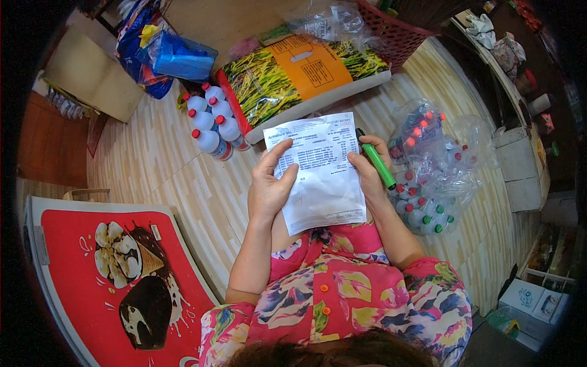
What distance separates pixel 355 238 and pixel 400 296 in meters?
0.18

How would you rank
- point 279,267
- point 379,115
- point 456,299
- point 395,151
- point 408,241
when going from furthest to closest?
point 379,115 → point 395,151 → point 279,267 → point 408,241 → point 456,299

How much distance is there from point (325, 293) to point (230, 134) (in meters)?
0.57

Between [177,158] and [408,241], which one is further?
[177,158]

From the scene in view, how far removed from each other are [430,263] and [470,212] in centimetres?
83.9

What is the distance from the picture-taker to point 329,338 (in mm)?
184

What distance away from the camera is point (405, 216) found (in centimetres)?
64.4

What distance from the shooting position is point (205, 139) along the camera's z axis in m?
0.58

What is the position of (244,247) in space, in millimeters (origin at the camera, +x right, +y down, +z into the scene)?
(-111, 122, 325)

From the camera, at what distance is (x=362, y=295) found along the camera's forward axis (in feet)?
0.77

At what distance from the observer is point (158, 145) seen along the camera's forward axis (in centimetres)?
80.7

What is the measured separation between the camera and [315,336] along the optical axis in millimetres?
190

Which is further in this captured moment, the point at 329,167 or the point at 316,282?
the point at 329,167

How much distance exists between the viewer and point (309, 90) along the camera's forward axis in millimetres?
554

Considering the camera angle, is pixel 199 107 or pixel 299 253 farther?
pixel 199 107

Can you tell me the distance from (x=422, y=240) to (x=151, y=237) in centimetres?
113.8

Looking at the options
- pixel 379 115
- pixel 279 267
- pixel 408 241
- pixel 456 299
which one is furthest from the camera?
pixel 379 115

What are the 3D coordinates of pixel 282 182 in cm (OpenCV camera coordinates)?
(-3.4, 0.0, 30.3)

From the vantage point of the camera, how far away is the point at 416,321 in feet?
0.50

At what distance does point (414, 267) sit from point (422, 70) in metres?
1.11

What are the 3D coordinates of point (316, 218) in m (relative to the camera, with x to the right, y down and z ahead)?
(0.025, 0.073, 0.374)

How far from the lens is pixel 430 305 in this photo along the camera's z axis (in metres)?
0.17

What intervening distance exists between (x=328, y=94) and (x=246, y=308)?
64.8cm
